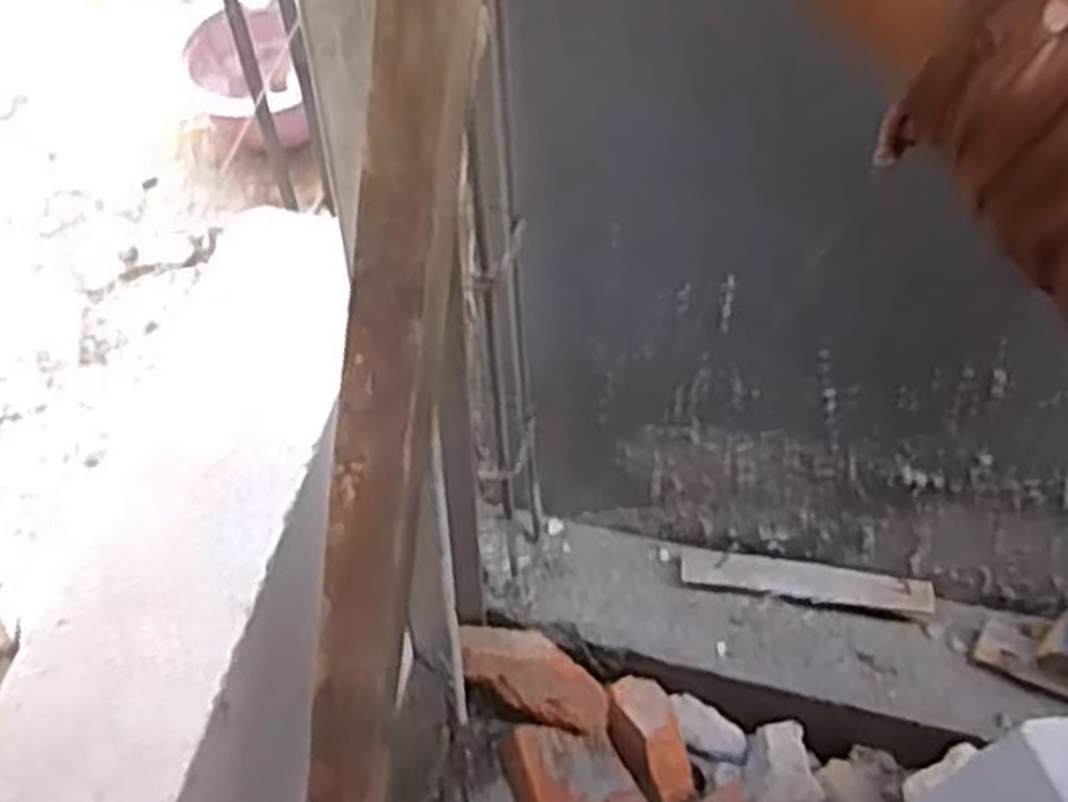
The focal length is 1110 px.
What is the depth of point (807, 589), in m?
0.967
